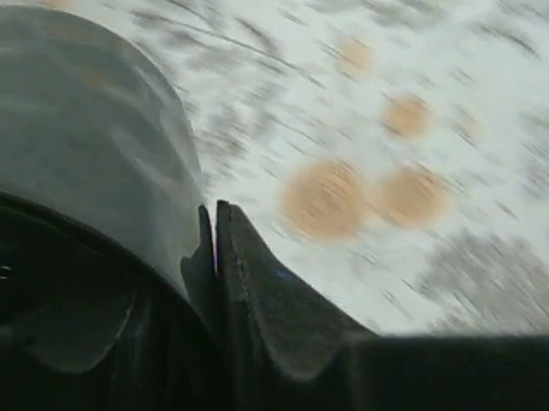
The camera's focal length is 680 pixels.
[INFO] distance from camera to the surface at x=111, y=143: 107 mm
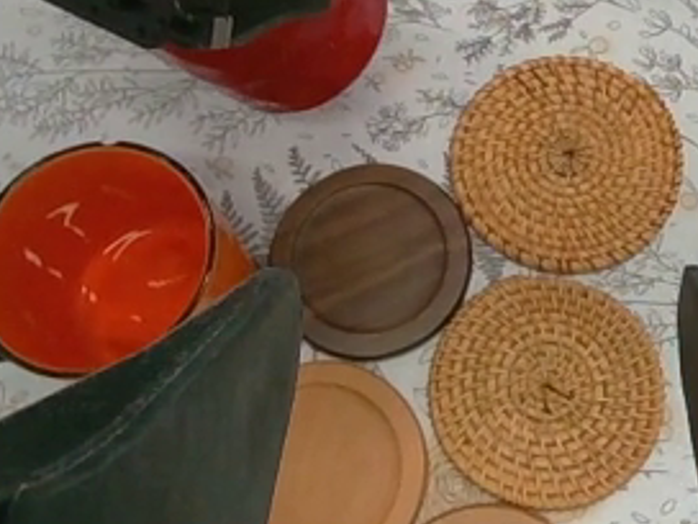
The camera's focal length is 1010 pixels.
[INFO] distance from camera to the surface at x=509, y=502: 416 mm
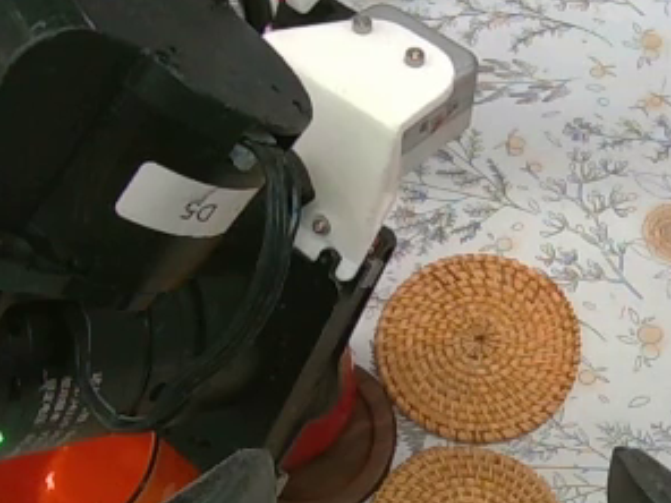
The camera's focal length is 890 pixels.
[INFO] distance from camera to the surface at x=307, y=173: 258 mm
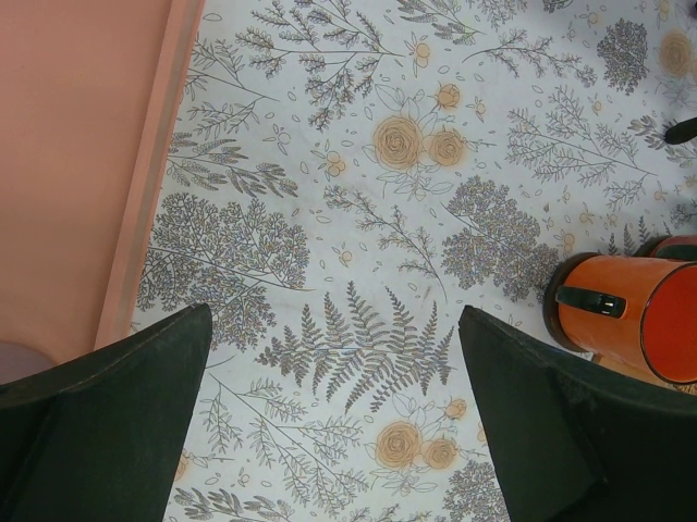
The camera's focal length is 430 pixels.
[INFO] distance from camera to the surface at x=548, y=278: 368 mm
